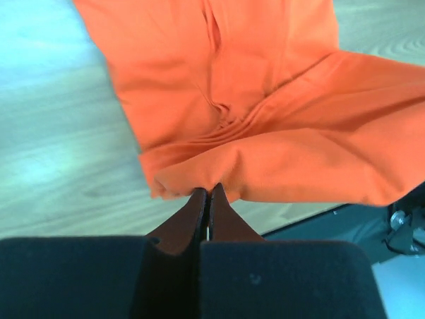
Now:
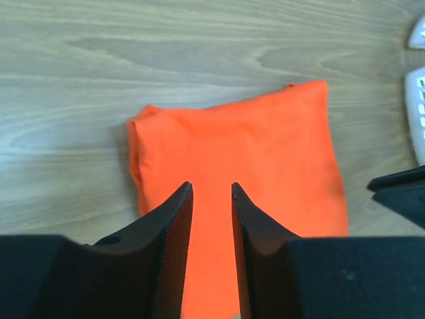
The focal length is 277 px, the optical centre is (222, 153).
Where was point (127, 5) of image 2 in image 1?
out of view
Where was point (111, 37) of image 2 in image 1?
out of view
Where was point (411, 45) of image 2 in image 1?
out of view
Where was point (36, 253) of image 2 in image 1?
on the gripper
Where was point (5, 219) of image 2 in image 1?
out of view
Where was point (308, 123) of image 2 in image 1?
out of view
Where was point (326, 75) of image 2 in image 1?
out of view
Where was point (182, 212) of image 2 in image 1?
on the gripper
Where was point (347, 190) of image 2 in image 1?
out of view
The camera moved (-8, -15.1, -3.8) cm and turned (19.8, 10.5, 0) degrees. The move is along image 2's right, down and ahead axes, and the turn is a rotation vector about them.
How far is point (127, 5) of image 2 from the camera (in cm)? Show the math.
In image 1: out of view, so can't triangulate
Depth ~ 24.1 cm
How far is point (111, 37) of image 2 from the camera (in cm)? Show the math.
In image 1: out of view, so can't triangulate
Depth ~ 23.4 cm
